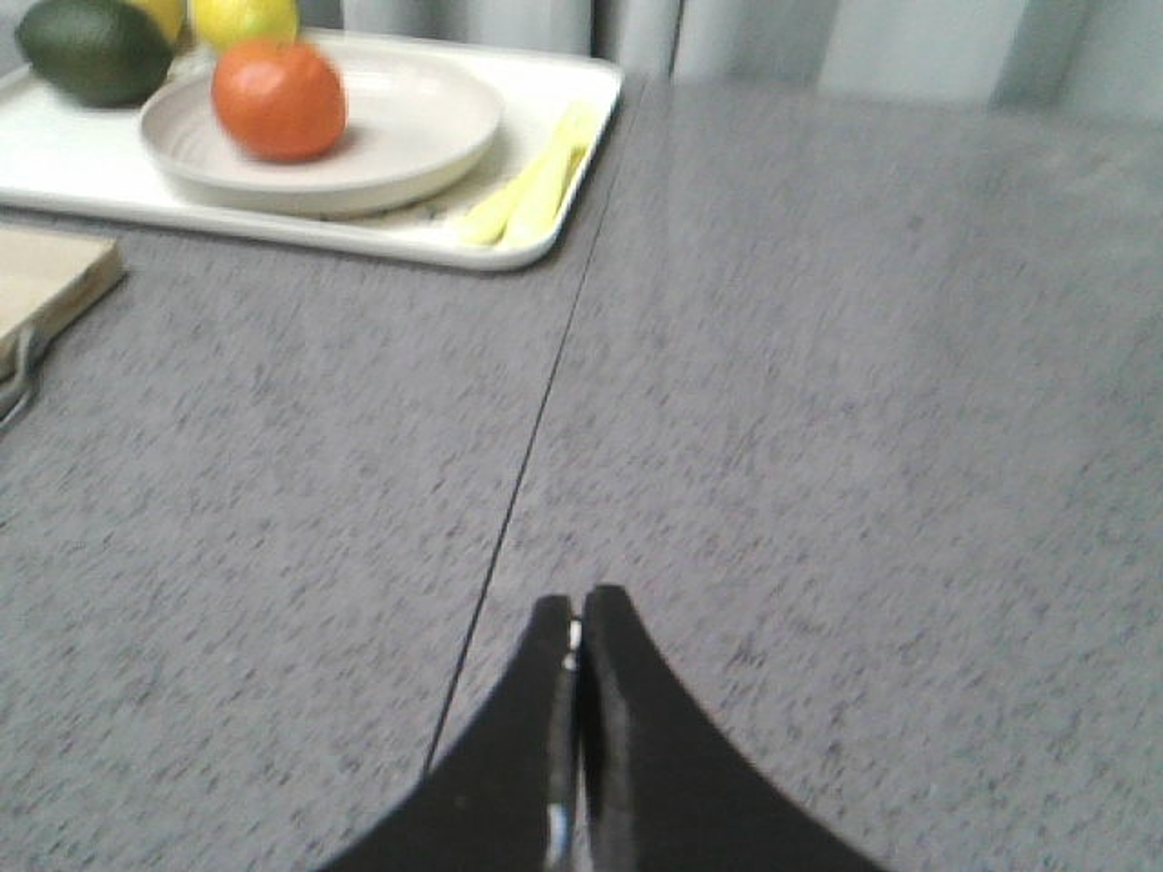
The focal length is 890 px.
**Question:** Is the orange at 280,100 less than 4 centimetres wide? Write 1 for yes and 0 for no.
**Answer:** 0

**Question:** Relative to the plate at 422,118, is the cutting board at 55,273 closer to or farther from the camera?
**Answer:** closer

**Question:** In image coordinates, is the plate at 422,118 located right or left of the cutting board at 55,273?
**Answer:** right

